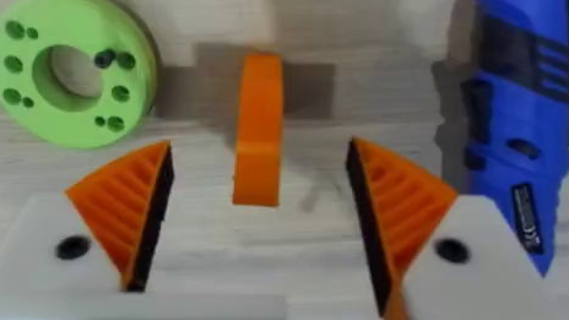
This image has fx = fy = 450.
Q: Does the surface at (129,4) lie farther from the camera than the surface at (202,186)? Answer yes or no.
A: no
Q: Distance of the screwdriver @ (515,129) from the lens, in centimetres? Just the number.
A: 23.4
Q: Is the green holed disc @ (72,65) nearer than 37 centimeters to the camera or not? Answer yes or no.
A: yes
Q: I want to know how far the surface at (25,57) is from the camera. Answer in centimetres. Just the number.
A: 22.3
Q: What's the depth of the surface at (85,69) in this frame, in centimetres? Just the number.
A: 24.6
